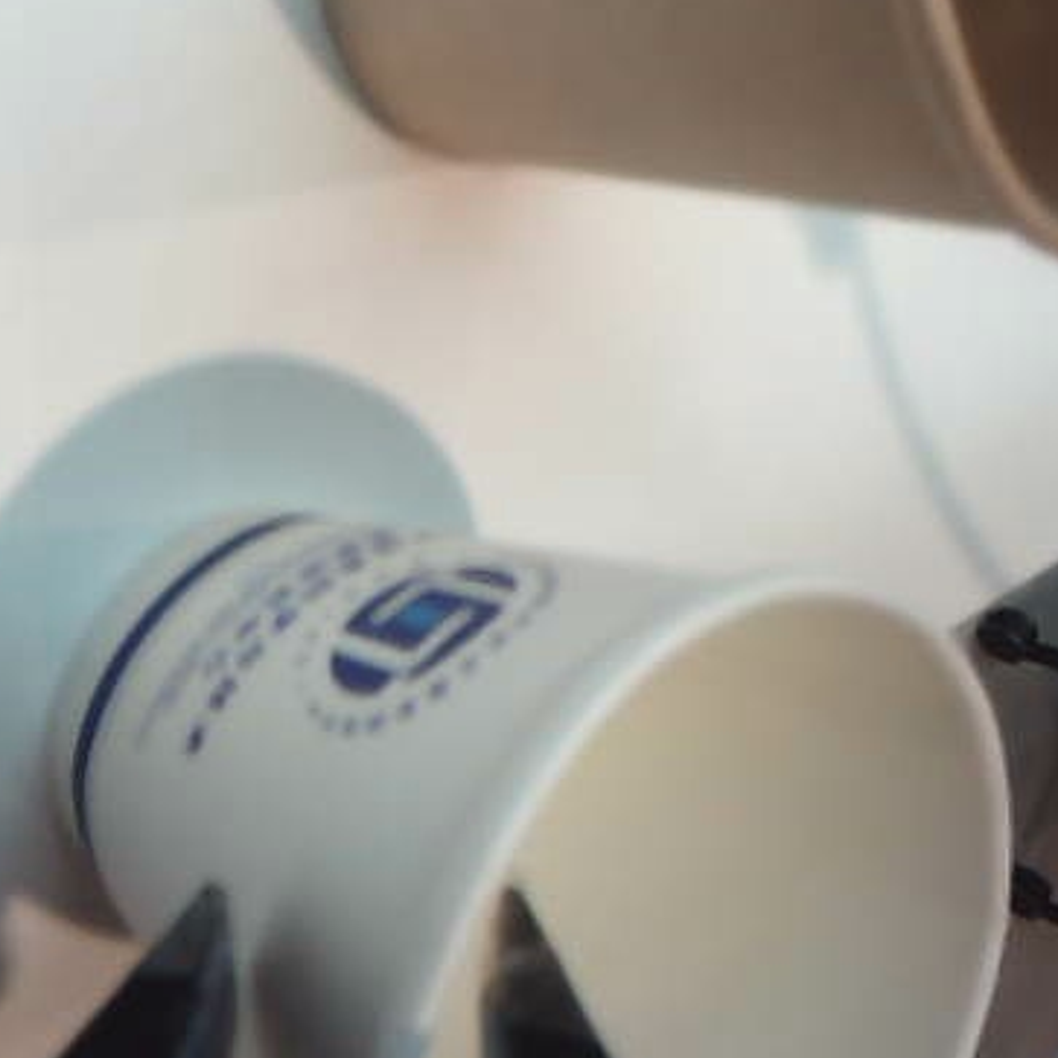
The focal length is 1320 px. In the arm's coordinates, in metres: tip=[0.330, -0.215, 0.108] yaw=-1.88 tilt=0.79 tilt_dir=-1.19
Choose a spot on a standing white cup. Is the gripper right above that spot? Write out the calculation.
Standing white cup: at (526, 788)
Where the gripper would land: (361, 938)
Gap right in the image ≈ 0.008 m
Gap up in the image ≈ 0.011 m
Image right, in the arm's axes = (cos(yaw), sin(yaw)) = (cos(-1.88), sin(-1.88)) = (-0.304, -0.953)
Image up, in the arm's axes = (-sin(yaw), cos(yaw)) = (0.953, -0.304)
Move = gap right × image right + gap up × image up = 0.008 × (-0.304, -0.953) + 0.011 × (0.953, -0.304) = (0.008, -0.011) m
Target = tip + move = (0.330, -0.215) + (0.008, -0.011) = (0.338, -0.226) m
Length of the move = √(0.008² + (-0.011)²) = 0.014 m
Lined up (within 0.02 m)? 0.014 < 0.02, so yes
